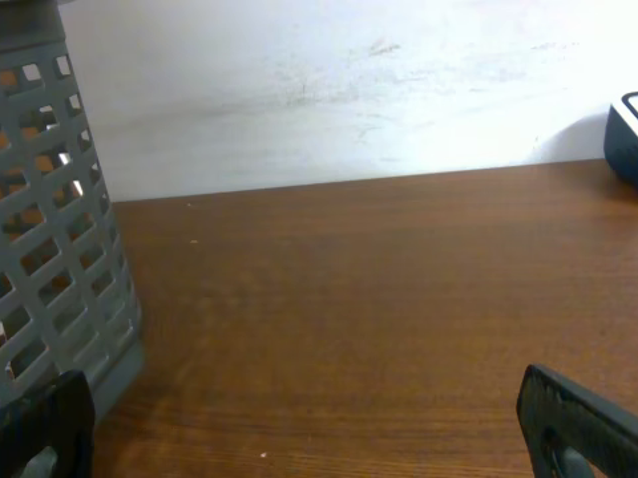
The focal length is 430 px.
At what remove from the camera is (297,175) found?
2.133 ft

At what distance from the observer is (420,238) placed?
467mm

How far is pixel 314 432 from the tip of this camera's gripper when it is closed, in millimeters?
209

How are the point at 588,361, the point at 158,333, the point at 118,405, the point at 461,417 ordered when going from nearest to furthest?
the point at 461,417 → the point at 588,361 → the point at 118,405 → the point at 158,333

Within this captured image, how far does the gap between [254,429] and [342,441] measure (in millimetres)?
61

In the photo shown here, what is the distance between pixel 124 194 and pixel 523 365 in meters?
0.655

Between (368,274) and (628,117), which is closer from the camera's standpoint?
(368,274)

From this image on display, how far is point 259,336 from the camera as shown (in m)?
0.373

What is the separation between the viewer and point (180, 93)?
2.022 feet

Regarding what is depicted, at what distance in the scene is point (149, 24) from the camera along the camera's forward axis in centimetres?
57.3

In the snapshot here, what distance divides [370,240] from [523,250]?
0.503 ft

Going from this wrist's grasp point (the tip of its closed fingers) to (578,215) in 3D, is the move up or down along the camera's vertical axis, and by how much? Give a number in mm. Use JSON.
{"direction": "up", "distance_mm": 58}

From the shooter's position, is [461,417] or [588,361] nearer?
[461,417]

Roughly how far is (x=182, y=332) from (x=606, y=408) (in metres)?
0.366

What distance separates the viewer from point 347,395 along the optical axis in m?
0.304

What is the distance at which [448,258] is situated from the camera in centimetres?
42.9

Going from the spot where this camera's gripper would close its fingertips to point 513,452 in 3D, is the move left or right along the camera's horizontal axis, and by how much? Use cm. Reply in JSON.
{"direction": "right", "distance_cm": 11.6}

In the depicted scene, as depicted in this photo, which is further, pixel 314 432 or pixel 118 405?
pixel 118 405

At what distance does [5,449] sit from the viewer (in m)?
0.068

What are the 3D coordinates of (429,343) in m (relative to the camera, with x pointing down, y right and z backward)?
(0.080, 0.085, -0.334)

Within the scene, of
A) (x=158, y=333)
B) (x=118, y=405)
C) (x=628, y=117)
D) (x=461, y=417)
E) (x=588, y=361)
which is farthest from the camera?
(x=628, y=117)

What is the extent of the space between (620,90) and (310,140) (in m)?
0.387

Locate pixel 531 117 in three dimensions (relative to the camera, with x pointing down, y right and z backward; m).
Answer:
(-0.154, 0.269, -0.551)

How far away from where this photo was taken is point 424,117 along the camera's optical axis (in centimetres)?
57.4

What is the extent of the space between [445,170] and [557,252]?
0.758ft

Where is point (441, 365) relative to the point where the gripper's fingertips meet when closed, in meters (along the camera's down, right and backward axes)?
(0.058, 0.092, -0.218)

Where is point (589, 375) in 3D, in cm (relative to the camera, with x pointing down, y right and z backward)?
(9.0, 17.9, -28.8)
